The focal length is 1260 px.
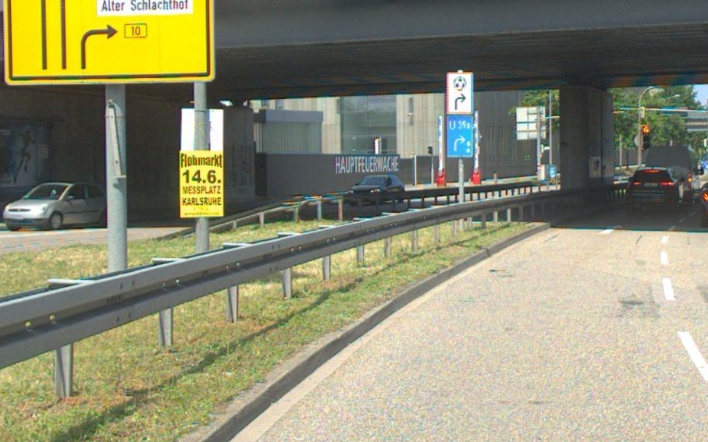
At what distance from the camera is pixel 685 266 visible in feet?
69.7

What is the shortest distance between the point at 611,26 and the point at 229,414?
2607 cm

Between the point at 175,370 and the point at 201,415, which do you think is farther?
the point at 175,370

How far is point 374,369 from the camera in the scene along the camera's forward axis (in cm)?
1032

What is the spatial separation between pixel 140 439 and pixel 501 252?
17.9 meters

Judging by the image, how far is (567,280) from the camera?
18.4 metres

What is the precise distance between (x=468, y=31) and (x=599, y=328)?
71.0 ft

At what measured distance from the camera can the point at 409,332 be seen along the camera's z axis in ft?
41.1

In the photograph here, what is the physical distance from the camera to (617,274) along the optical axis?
19.6 m

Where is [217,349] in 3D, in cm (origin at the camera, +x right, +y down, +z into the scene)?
(-108, 98, 1025)

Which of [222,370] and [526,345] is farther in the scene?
[526,345]

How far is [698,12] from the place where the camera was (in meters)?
31.0

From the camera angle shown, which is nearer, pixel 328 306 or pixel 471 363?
pixel 471 363

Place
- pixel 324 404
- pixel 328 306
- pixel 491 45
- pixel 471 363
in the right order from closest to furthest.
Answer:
pixel 324 404, pixel 471 363, pixel 328 306, pixel 491 45

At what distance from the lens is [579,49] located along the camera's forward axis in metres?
37.3

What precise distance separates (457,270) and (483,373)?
9.19 meters

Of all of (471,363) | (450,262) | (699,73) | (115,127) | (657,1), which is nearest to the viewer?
(471,363)

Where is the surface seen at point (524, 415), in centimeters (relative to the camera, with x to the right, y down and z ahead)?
(114, 124, 841)

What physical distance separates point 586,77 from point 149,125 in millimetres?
19648

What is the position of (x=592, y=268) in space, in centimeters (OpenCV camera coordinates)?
(393, 76, 2065)

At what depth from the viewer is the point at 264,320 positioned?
1213 cm

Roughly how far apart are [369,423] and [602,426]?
4.90ft

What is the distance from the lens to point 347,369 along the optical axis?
1038cm
